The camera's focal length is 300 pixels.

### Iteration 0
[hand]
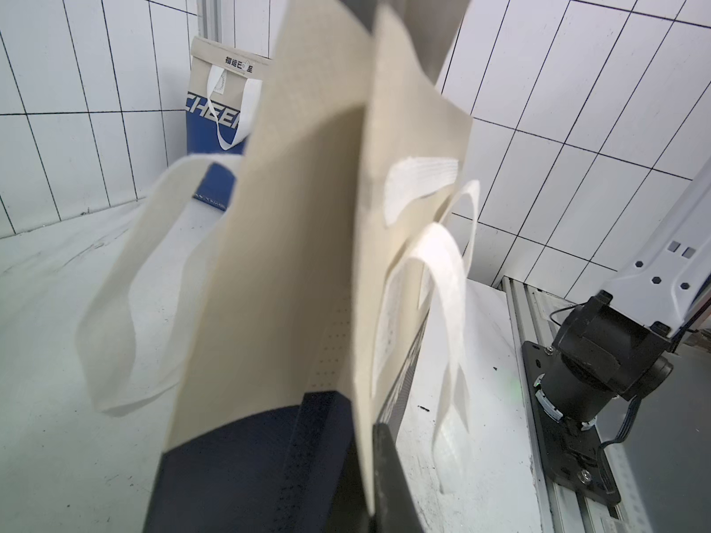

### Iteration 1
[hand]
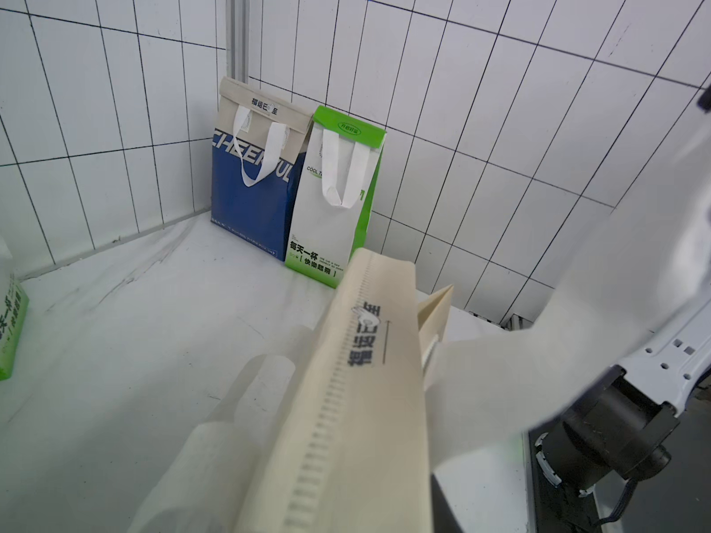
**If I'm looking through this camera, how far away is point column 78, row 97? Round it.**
Its depth is about 44 cm.

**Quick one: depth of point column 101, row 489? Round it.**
26 cm or so.

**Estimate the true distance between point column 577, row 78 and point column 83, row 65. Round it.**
Roughly 72 cm.

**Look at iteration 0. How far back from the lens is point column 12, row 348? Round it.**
About 28 cm.

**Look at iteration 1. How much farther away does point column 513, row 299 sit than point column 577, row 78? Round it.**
Point column 513, row 299 is 17 cm farther back.

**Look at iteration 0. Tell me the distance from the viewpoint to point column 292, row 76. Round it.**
Estimated at 5 cm.

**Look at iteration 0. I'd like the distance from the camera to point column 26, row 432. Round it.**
Maybe 23 cm.

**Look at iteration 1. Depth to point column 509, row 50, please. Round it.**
Its depth is about 46 cm.

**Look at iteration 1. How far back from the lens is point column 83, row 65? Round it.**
It's roughly 43 cm from the lens.

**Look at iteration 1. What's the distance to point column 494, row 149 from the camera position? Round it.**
Somewhere near 52 cm.

